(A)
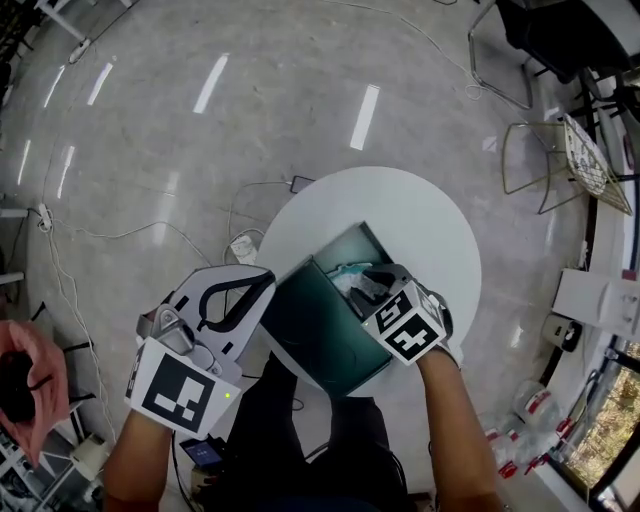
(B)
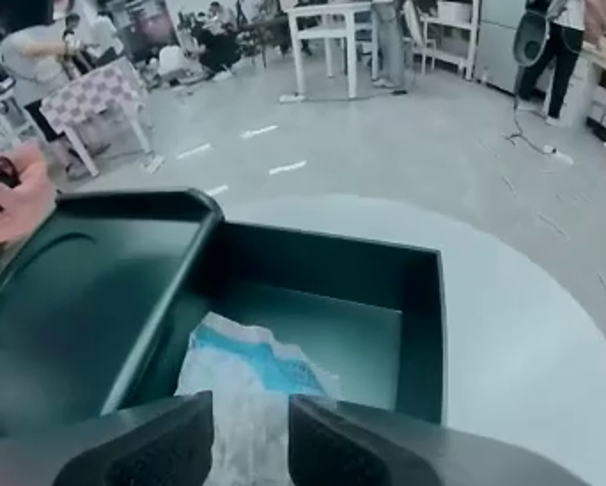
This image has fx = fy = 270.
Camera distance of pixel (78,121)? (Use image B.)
Around 6.1 feet.
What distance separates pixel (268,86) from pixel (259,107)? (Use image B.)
Around 2.8 feet.
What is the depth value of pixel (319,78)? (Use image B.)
Around 11.3 feet.
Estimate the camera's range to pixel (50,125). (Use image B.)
Around 5.6 feet.
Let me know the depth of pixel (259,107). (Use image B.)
Around 9.5 feet.
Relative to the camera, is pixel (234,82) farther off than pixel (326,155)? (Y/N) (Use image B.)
Y.
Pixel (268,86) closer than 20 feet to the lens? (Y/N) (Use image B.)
Y.
